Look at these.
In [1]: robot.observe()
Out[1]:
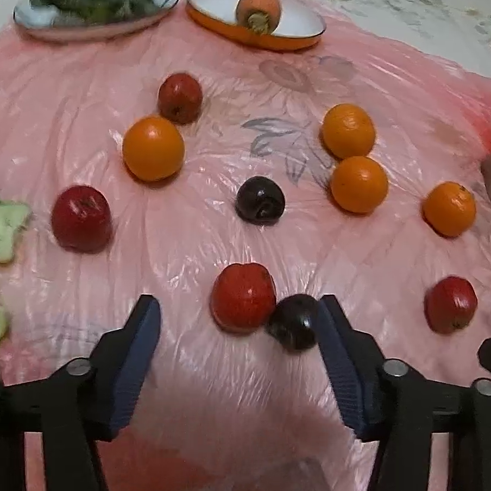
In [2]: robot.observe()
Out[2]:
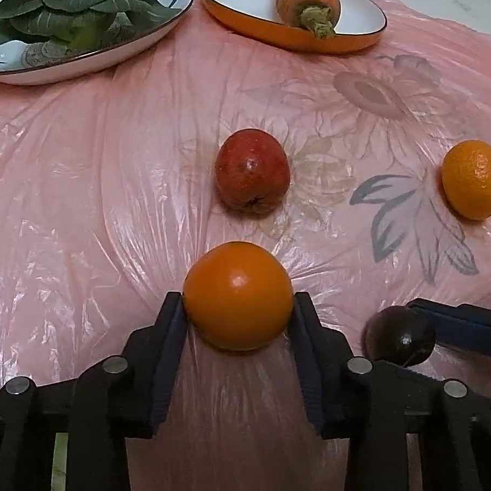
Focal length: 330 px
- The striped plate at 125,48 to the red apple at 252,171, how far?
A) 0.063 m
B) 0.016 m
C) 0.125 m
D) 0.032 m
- C) 0.125 m
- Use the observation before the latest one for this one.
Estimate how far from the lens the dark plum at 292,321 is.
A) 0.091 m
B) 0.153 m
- B) 0.153 m
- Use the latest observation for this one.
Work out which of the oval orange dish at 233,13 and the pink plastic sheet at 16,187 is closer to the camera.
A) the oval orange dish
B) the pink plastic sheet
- B) the pink plastic sheet
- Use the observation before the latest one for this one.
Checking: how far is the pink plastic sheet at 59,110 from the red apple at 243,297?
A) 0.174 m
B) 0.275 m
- A) 0.174 m
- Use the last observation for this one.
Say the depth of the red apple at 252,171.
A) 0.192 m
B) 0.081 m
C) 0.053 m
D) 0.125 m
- D) 0.125 m
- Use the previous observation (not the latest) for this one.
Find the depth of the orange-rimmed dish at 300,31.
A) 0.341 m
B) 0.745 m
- A) 0.341 m
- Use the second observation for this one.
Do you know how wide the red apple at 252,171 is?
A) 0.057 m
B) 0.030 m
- B) 0.030 m
